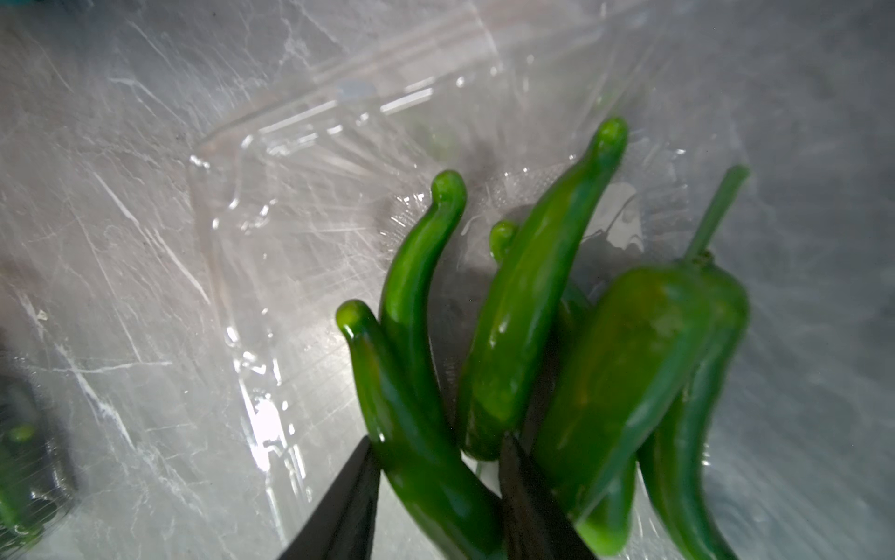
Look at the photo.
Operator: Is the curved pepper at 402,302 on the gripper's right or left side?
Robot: left
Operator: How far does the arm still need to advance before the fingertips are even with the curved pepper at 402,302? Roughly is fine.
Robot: 1 in
